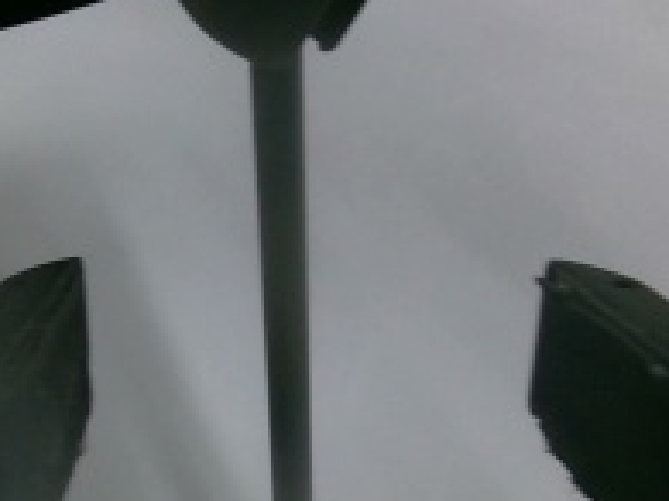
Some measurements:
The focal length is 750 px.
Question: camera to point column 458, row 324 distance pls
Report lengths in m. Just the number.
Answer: 0.238

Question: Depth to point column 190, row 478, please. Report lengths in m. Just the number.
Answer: 0.203

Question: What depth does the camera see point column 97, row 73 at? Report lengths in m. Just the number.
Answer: 0.390

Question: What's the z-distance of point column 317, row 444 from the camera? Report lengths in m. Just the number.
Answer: 0.209

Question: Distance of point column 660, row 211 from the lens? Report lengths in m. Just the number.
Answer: 0.268

